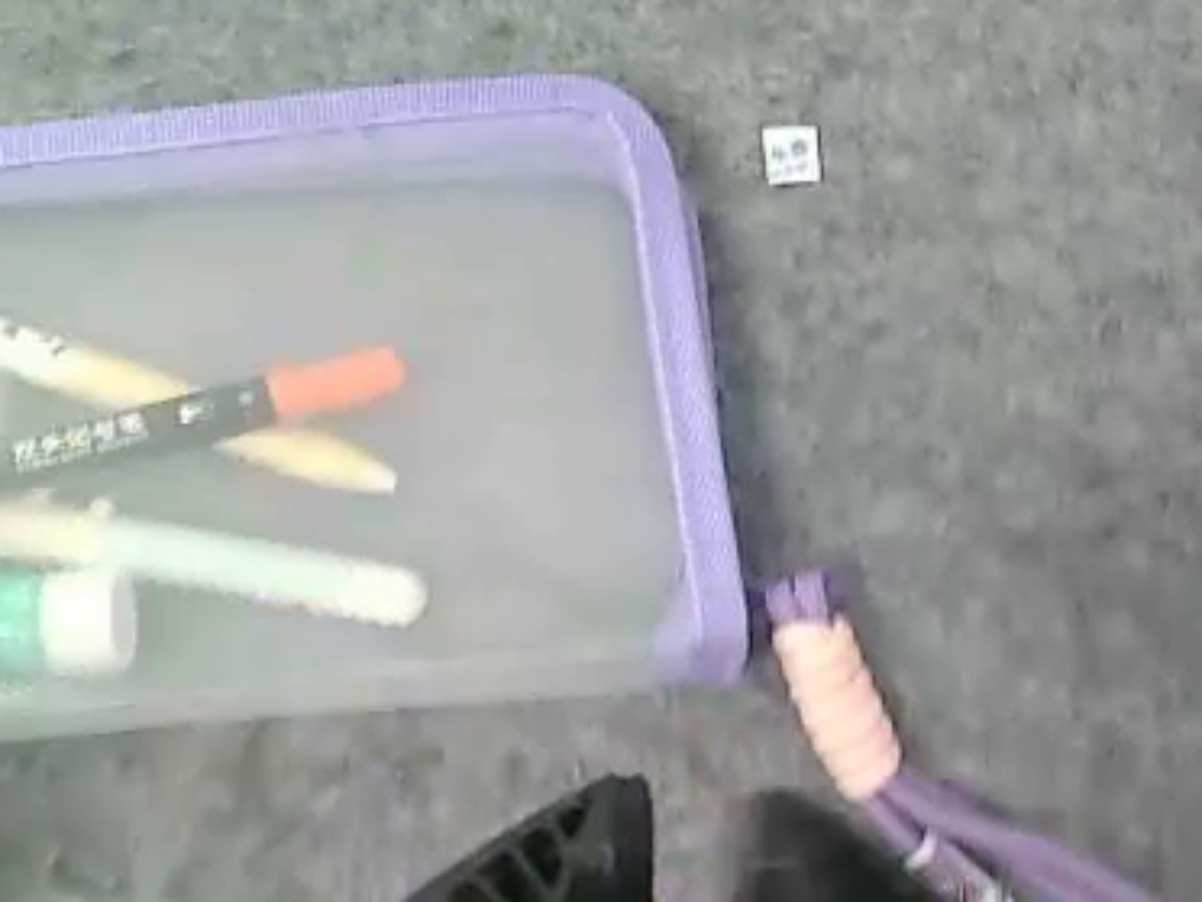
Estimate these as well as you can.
| the pink bead span across | 1.6 centimeters |
| camera-to-small white tag distance | 33.0 centimeters |
| the pink bead longest dimension | 3.8 centimeters |
| the pink bead depth (from camera) | 29.4 centimeters |
